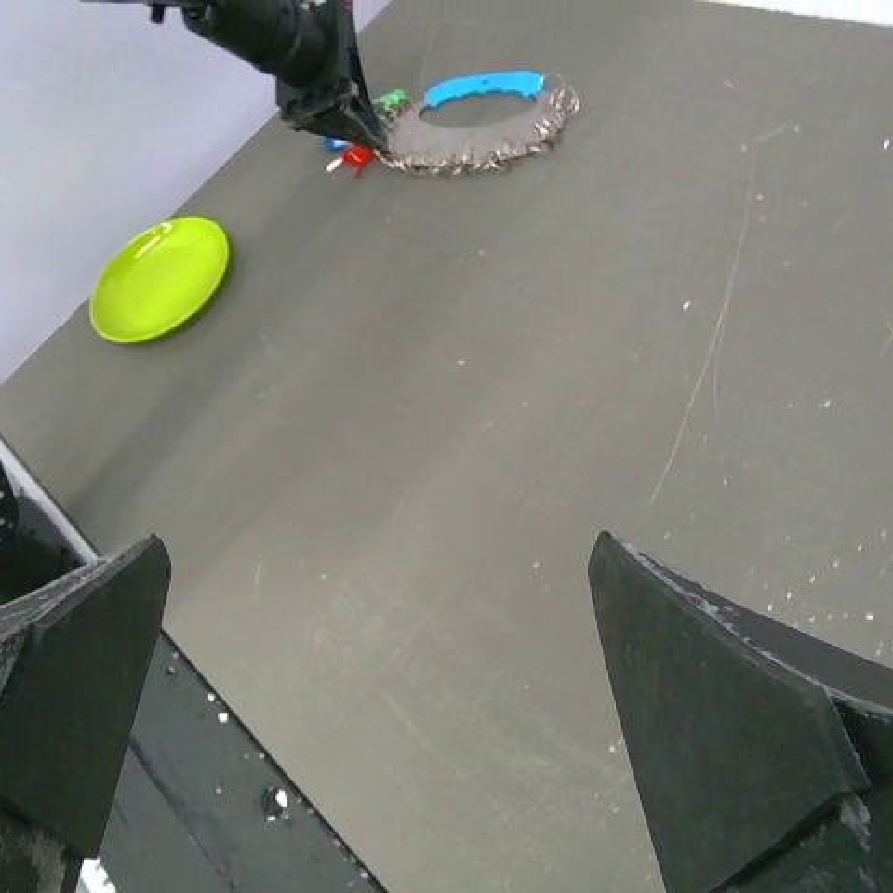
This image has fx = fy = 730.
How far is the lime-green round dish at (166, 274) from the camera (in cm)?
69.3
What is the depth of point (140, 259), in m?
0.725
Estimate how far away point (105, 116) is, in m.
0.717
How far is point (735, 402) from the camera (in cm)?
45.4
